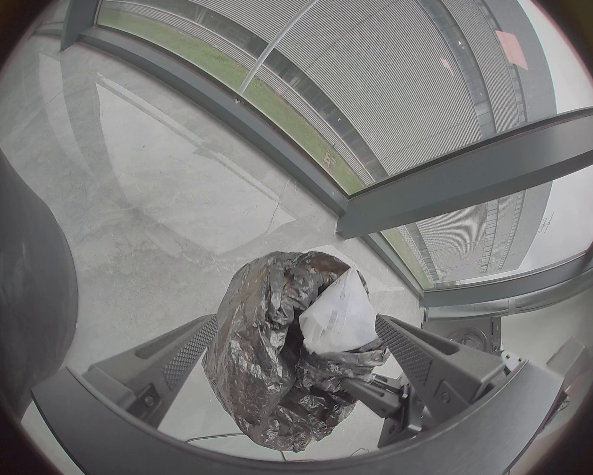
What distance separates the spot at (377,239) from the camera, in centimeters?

Its depth is about 74.8 cm.

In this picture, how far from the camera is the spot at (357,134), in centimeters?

Looks like 42.0 cm.

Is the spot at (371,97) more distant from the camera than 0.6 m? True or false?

False.

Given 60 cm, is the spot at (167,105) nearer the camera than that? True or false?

True.

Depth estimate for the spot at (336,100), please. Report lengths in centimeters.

Approximately 35.0 cm.

